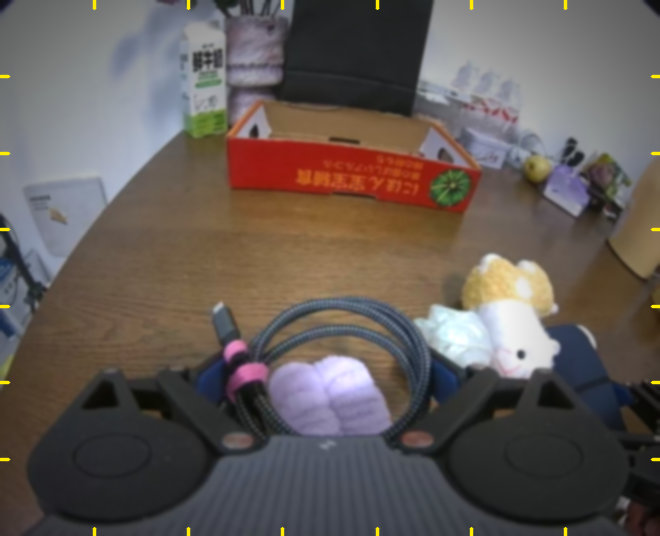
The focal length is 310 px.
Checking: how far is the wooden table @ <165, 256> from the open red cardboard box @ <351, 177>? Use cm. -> Around 23.3 centimetres.
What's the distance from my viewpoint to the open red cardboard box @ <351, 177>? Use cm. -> Approximately 36.6 centimetres.
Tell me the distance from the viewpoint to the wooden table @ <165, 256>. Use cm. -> Maybe 27.3 centimetres.
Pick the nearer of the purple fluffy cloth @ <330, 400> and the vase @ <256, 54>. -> That's the purple fluffy cloth.
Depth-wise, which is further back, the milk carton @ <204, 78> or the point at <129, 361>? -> I think the milk carton @ <204, 78>.
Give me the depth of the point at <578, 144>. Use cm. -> The depth is 64.0 centimetres.
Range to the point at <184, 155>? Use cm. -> Depth: 45.1 centimetres.
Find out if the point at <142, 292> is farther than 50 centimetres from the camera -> no
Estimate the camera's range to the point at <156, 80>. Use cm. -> 54.6 centimetres.
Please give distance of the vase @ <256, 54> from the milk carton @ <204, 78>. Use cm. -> Looks like 10.4 centimetres.
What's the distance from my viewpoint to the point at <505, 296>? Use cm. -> Somewhere near 21.4 centimetres.
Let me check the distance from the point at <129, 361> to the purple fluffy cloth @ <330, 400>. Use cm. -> Straight line: 15.5 centimetres.
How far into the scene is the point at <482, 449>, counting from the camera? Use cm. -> 5.2 centimetres or so.
